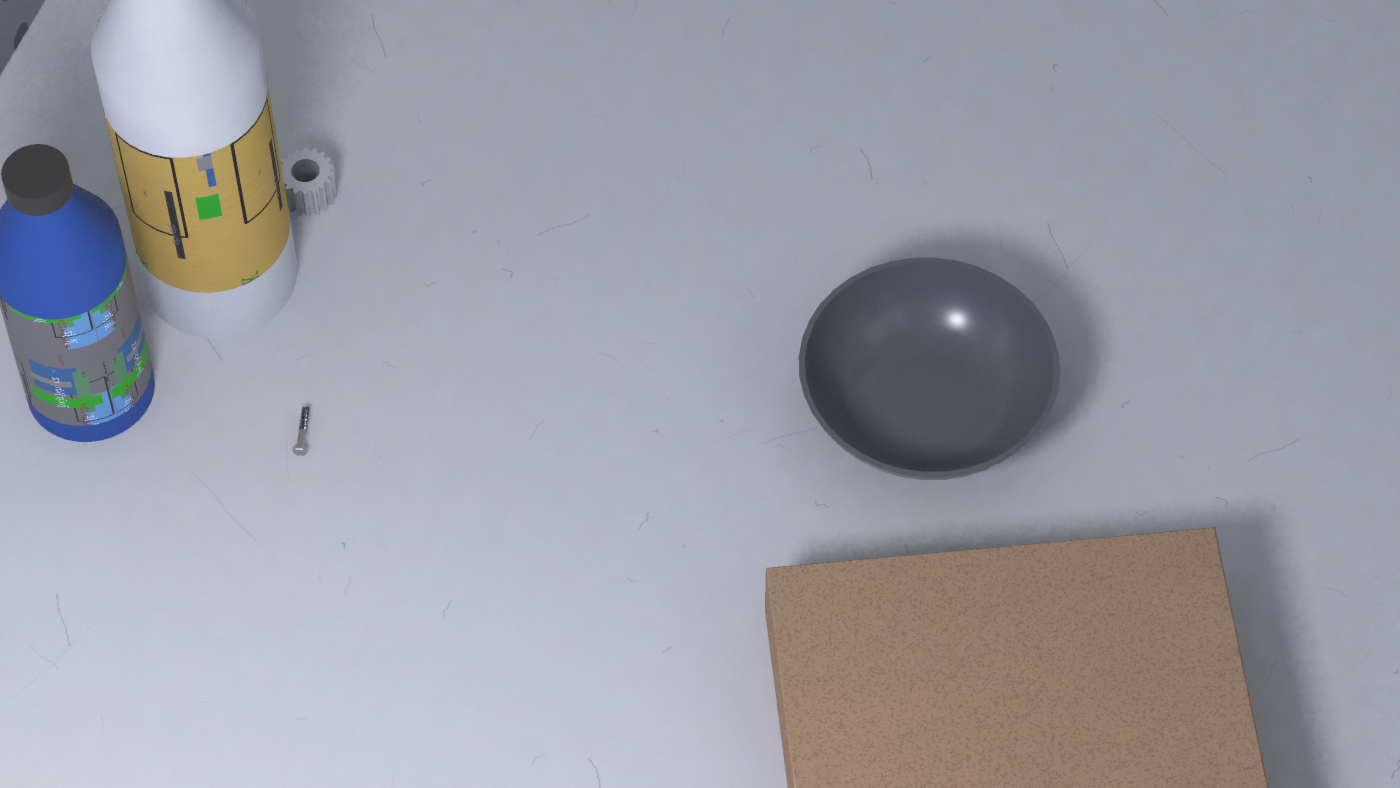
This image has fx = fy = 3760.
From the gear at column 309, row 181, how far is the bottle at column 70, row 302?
roughly 0.19m
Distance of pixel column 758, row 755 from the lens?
roughly 1.71m
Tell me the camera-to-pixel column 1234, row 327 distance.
roughly 1.84m
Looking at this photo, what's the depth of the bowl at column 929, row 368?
roughly 1.82m
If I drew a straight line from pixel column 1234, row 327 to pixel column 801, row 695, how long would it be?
roughly 0.31m
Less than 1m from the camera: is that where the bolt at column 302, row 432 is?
no
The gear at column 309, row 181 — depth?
roughly 1.86m
